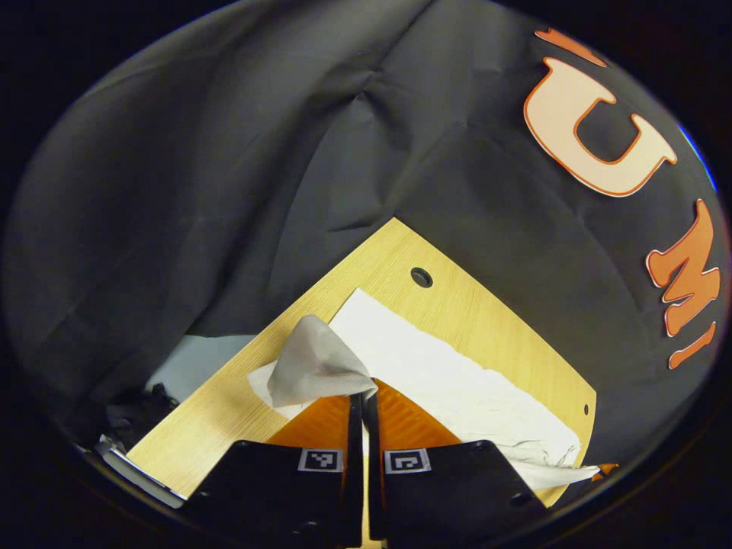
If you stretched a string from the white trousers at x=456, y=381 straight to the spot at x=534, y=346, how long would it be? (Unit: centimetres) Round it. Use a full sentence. A string stretched from the white trousers at x=456, y=381 to the spot at x=534, y=346 would measure 35 centimetres.
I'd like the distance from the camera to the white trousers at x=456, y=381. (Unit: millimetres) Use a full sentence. The distance between the lens and the white trousers at x=456, y=381 is 354 millimetres.
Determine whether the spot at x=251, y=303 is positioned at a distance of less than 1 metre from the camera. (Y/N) Y
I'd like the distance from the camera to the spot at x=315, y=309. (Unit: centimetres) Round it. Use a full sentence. The spot at x=315, y=309 is at a depth of 34 centimetres.
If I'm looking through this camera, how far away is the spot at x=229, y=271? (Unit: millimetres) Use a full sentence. From the lens, the spot at x=229, y=271 is about 616 millimetres away.
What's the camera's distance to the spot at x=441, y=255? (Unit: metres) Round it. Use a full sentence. The distance from the camera to the spot at x=441, y=255 is 0.57 metres.
